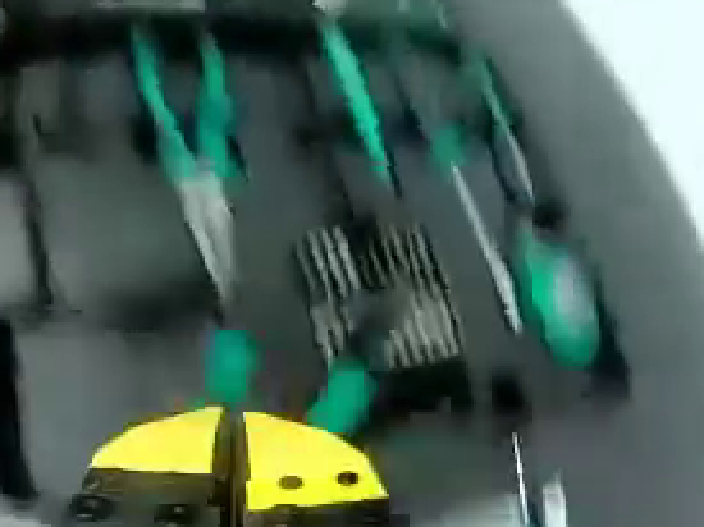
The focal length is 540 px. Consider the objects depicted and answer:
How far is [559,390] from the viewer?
0.985 feet

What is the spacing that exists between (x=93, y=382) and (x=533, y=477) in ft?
0.757

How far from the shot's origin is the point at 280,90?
1.045ft

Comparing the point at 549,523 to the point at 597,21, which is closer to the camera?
the point at 549,523

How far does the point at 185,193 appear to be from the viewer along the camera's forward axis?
10.48 inches

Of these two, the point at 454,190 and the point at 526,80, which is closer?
the point at 454,190

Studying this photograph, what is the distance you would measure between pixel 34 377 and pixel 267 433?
0.500ft

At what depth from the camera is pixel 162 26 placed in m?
0.305

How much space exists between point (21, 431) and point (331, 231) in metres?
0.183

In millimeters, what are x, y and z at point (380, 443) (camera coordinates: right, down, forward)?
(16, 86, 249)

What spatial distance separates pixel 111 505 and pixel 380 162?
0.275 metres

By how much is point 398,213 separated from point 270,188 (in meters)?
0.076

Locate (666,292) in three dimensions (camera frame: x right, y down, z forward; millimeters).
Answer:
(264, 36, 398)

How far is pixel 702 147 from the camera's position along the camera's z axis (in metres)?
0.492

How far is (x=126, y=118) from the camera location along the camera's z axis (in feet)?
0.887

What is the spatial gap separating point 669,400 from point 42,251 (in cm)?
42.0

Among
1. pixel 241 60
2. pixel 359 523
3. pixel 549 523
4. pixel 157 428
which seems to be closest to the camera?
pixel 359 523

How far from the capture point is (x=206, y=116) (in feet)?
0.953

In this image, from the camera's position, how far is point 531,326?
1.023 ft

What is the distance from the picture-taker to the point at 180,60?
30.1cm

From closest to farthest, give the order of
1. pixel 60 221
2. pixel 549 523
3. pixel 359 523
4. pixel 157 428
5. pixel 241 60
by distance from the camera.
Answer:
pixel 359 523, pixel 157 428, pixel 60 221, pixel 549 523, pixel 241 60

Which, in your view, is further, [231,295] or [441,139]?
[441,139]

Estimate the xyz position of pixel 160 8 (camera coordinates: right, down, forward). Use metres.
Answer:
(-0.121, -0.163, 0.304)
